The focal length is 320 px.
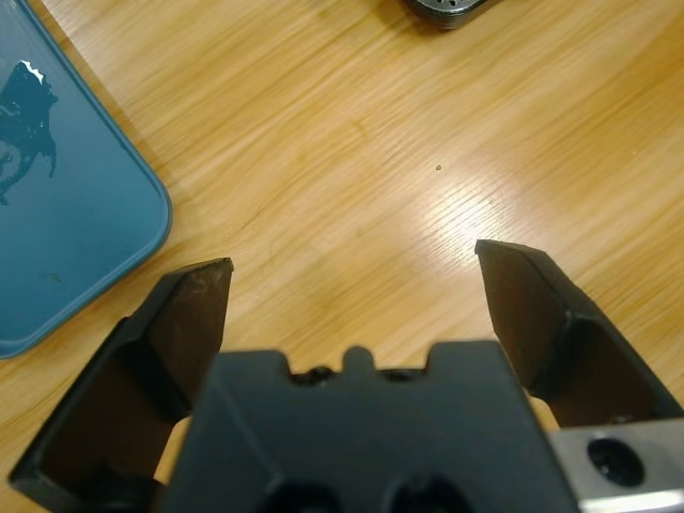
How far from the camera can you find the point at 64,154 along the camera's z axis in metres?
0.199

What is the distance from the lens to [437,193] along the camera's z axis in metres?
0.218

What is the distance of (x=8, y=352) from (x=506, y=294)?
11.63 inches

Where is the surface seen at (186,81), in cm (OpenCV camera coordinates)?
(-10.4, -12.5, 20.1)

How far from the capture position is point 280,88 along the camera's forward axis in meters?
0.205

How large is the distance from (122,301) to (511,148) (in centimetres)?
28.3

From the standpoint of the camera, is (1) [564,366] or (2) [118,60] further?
(2) [118,60]

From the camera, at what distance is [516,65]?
0.699 ft

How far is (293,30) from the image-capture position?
20.2 centimetres

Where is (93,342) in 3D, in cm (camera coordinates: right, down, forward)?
(-17.1, 4.4, 21.1)

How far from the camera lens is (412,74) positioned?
21.0cm

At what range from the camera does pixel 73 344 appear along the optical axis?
21.0cm

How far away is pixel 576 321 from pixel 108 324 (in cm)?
25.4

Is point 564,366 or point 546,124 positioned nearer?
point 564,366

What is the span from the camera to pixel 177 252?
21.1 cm

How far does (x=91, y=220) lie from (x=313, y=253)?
14.5cm

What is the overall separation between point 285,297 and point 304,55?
0.159 metres

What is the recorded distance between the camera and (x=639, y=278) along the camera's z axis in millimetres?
231

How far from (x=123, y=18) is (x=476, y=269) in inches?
11.17

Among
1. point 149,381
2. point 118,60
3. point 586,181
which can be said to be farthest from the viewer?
point 586,181

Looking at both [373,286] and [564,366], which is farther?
[373,286]

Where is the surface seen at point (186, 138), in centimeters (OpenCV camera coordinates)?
(-10.5, -8.9, 20.4)

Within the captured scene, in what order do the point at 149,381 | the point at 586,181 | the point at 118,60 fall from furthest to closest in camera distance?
the point at 586,181, the point at 118,60, the point at 149,381
